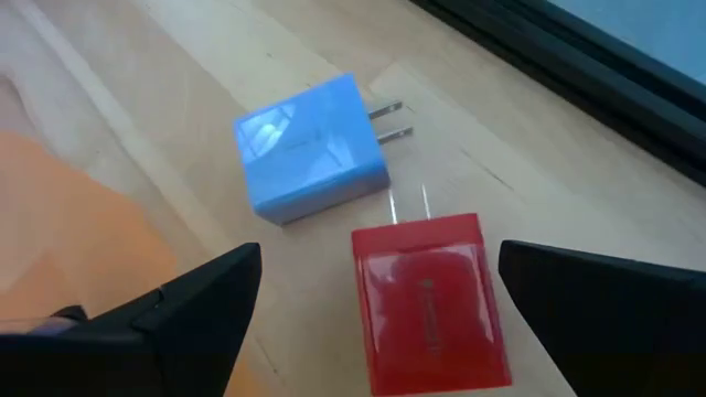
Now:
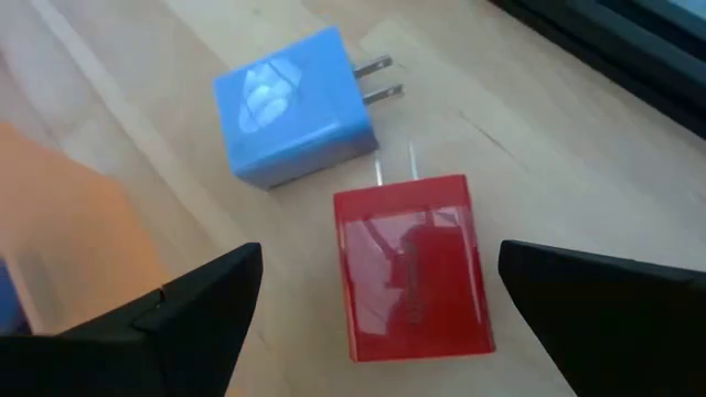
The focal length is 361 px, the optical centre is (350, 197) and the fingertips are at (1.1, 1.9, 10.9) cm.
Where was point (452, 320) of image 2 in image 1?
[470, 353]
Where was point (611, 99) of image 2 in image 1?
[608, 144]
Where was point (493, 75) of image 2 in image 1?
[497, 119]
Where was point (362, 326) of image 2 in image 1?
[381, 360]
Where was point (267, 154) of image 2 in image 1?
[284, 193]
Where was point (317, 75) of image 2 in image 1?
[333, 119]
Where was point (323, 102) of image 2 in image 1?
[340, 143]
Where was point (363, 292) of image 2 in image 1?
[382, 326]
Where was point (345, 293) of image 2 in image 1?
[365, 327]
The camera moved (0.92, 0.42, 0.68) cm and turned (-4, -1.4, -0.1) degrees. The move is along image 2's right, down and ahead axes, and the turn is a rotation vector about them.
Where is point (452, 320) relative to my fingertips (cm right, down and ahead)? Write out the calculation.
In image 1: (470, 353)
Lens distortion: small
Without the rotation = (470, 353) rotated by (4, 1.4, 0.1) degrees = (476, 325)
Disparity in x = 476 − 452 = 24 px
Pixels from centre = 476 − 350 = 126 px
Depth = (focal length × move right − pixels from centre × move ahead) ÷ disparity = (361 × 0.92 − 126 × 0.68) ÷ 24 = (332.12 − 85.68) ÷ 24 = 246.44 ÷ 24 = 10.3 cm
Right of the camera = (x − centre x) × depth ÷ focal length = (452 − 350) × 10.3 ÷ 361 = 2.9 cm
Down from the camera = (y − centre y) × depth ÷ focal length = (320 − 197) × 10.3 ÷ 361 = 3.5 cm
Offset = (right, down, depth) − fingertips = (2.9, 3.5, 10.3) − (1.1, 1.9, 10.9) = (1.8, 1.6, -0.6) cm
Would the fingertips close on that exact spot? maybe
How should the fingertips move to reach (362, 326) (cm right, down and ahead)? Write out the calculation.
In image 1: (381, 360)
Lens distortion: small
Without the rotation = (381, 360) rotated by (4, 1.4, 0.1) degrees = (389, 331)
Disparity in x = 389 − 362 = 27 px
Pixels from centre = 389 − 350 = 39 px
Depth = (focal length × move right − pixels from centre × move ahead) ÷ disparity = (361 × 0.92 − 39 × 0.68) ÷ 27 = (332.12 − 26.52) ÷ 27 = 305.6 ÷ 27 = 11.3 cm
Right of the camera = (x − centre x) × depth ÷ focal length = (362 − 350) × 11.3 ÷ 361 = 0.4 cm
Down from the camera = (y − centre y) × depth ÷ focal length = (326 − 197) × 11.3 ÷ 361 = 4.0 cm
Offset = (right, down, depth) − fingertips = (0.4, 4.0, 11.3) − (1.1, 1.9, 10.9) = (-0.7, 2.1, 0.4) cm
Would the fingertips close on that exact spot? no
